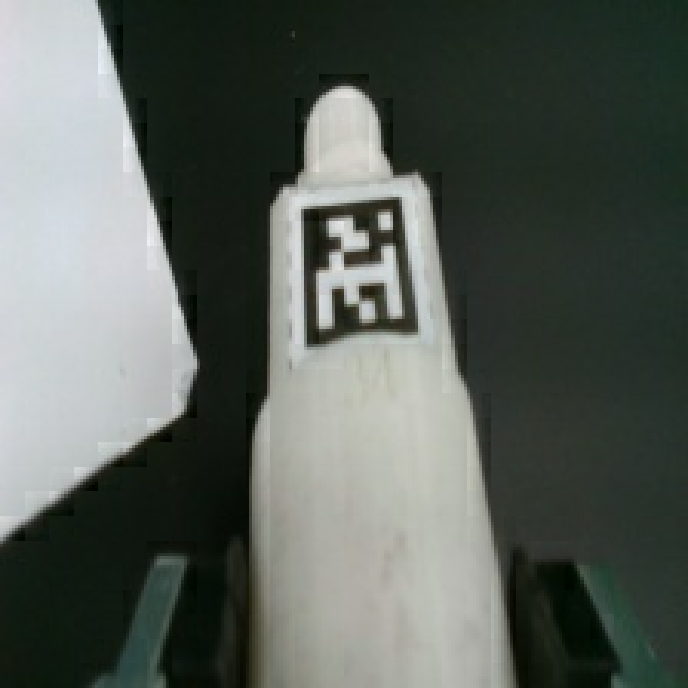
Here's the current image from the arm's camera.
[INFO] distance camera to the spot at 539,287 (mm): 145
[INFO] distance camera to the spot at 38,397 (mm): 120
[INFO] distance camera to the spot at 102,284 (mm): 133
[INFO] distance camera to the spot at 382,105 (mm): 168
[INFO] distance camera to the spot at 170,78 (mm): 165
